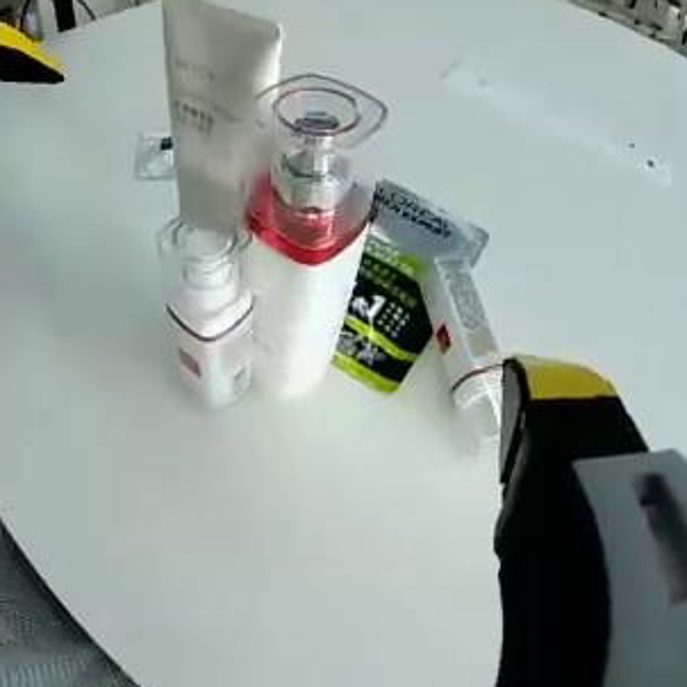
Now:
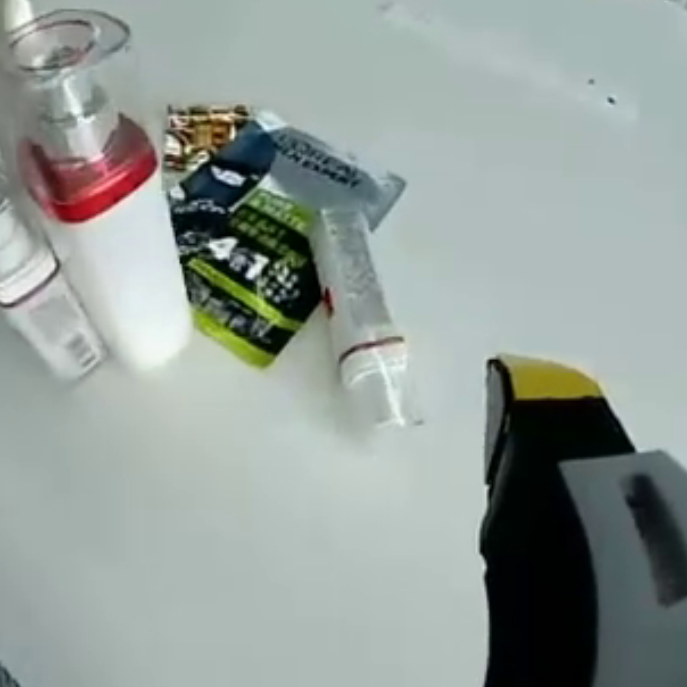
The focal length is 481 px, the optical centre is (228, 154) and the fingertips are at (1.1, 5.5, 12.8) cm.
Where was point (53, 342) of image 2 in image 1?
[226, 373]
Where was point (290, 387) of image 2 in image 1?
[410, 411]
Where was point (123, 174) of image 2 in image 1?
[353, 224]
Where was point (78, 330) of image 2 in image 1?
[245, 363]
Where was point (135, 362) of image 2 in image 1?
[282, 391]
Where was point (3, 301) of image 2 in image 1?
[204, 336]
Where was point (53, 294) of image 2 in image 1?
[244, 330]
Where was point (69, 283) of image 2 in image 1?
[253, 319]
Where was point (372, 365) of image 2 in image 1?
[481, 388]
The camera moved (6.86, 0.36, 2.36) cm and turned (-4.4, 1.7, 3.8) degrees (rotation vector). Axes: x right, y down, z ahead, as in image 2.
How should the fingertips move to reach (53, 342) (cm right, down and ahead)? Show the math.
Match in image 1: (226, 373)
Lens distortion: too large to triangulate
Estimated depth ~ 17.4 cm
Right of the camera ~ -7.1 cm
Down from the camera ~ 7.6 cm
From the fingertips = (right, down, depth) - fingertips = (-7.1, 7.6, 17.4) - (1.1, 5.5, 12.8) = (-8.2, 2.1, 4.6) cm
Would closing now pinch that exact spot? no
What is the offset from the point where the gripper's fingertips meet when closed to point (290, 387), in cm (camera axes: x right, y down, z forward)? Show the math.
Match in image 1: (410, 411)
Lens distortion: too large to triangulate
Estimated depth ~ 20.3 cm
Right of the camera ~ 2.8 cm
Down from the camera ~ 10.8 cm
From the fingertips = (right, down, depth) - fingertips = (2.8, 10.8, 20.3) - (1.1, 5.5, 12.8) = (1.7, 5.3, 7.5) cm
Would closing now pinch that exact spot? no
